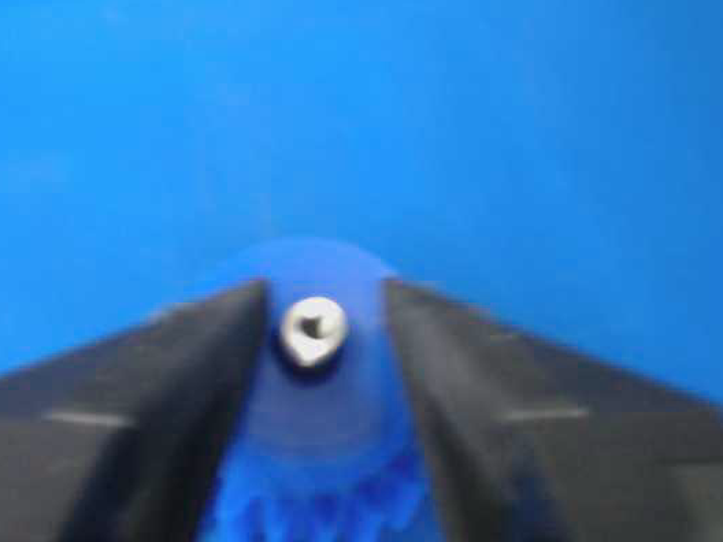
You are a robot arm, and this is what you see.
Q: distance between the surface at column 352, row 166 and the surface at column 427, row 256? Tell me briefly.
Somewhere around 3 cm.
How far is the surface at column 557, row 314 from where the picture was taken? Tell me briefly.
It's 19 cm away.
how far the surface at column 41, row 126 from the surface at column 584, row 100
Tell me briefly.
Just about 13 cm.
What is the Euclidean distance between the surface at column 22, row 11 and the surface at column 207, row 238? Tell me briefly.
Close to 8 cm.
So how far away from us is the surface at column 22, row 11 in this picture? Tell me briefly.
22 cm, roughly.
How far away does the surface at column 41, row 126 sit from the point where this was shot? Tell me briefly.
21 cm or so.
